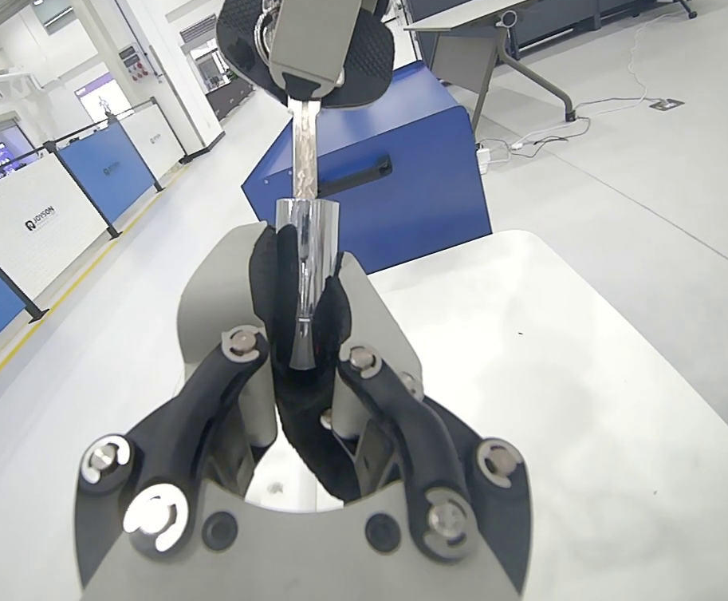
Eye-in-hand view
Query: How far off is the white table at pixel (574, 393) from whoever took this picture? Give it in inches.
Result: 16.6
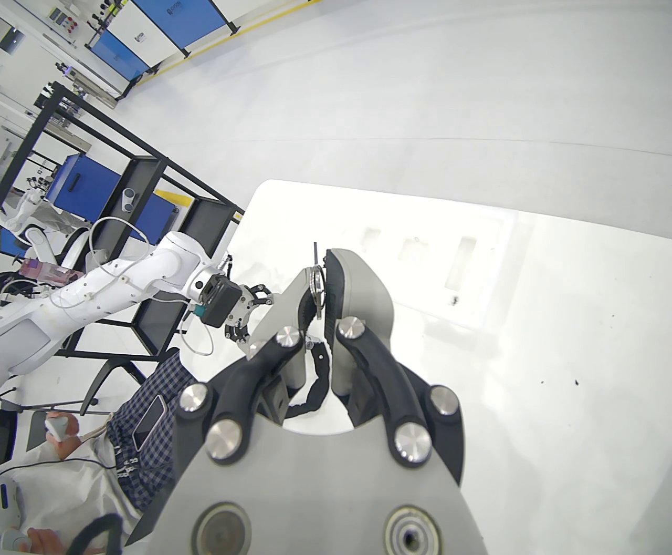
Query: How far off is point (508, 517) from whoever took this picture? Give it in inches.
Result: 11.9
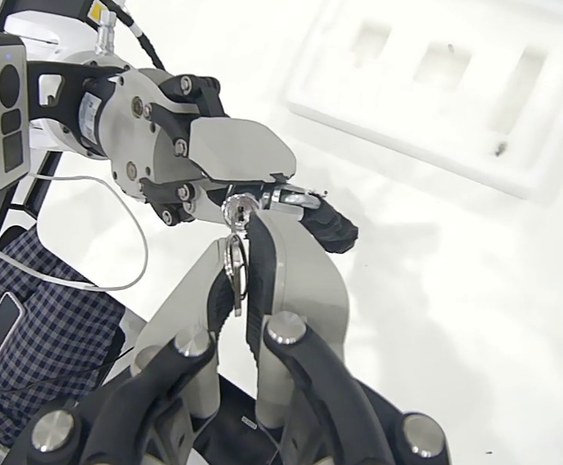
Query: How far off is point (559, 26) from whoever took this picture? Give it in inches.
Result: 15.6
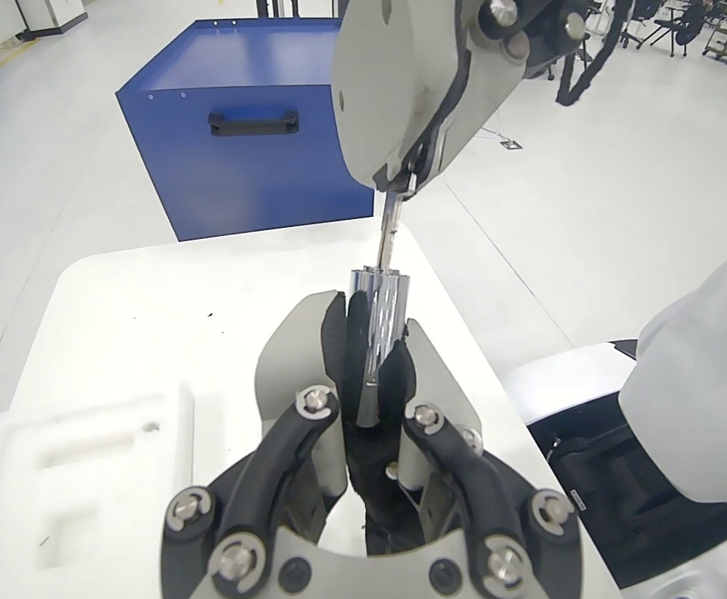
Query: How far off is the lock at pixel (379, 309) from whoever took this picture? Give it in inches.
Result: 4.6
